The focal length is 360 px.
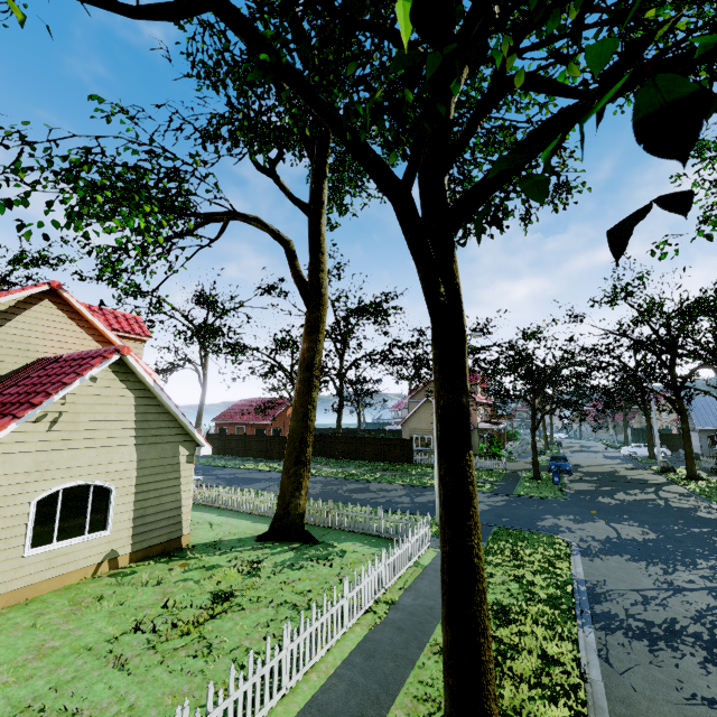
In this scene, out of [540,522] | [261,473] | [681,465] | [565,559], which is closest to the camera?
[565,559]

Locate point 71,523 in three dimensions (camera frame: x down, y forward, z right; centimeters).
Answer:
(452, 980, -786)

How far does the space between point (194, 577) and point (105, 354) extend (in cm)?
697

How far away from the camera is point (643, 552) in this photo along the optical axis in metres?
12.7

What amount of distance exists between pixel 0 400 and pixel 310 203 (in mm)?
12533

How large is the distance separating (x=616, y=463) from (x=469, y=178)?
115ft

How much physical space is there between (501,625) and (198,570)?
828 centimetres

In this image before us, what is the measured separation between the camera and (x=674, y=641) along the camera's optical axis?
771cm

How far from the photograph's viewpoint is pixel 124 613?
27.1ft

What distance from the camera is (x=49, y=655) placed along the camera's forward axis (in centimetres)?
681

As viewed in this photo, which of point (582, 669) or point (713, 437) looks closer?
point (582, 669)

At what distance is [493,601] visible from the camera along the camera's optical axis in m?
9.23

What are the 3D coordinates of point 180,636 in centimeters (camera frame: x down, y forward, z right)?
(578, 744, -368)

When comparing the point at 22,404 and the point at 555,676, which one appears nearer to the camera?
the point at 555,676

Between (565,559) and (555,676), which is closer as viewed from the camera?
(555,676)

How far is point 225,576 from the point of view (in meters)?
10.5

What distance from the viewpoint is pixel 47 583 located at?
30.3 ft

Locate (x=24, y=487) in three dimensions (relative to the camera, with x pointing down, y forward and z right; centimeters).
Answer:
(323, 895, -835)

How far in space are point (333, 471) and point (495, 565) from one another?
20.3 metres

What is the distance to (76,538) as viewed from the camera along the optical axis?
987 centimetres

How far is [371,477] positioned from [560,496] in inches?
496

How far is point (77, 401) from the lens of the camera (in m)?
10.1

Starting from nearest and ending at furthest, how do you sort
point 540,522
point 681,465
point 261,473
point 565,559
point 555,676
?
1. point 555,676
2. point 565,559
3. point 540,522
4. point 261,473
5. point 681,465
